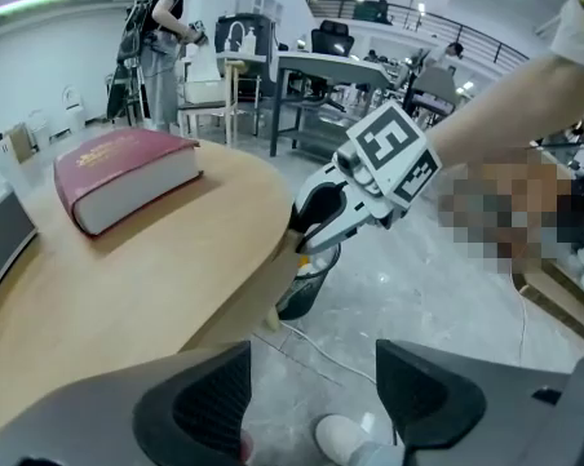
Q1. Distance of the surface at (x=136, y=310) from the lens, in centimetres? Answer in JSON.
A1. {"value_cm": 12.4}

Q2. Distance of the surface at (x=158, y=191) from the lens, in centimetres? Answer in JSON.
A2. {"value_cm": 22.2}

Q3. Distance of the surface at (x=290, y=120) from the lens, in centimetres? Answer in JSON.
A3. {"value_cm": 179.9}

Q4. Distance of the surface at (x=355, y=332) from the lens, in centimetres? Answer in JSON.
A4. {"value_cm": 55.3}

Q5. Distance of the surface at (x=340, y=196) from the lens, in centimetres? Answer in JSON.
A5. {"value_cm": 24.6}

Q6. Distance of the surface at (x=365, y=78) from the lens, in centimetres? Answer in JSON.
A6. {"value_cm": 91.4}

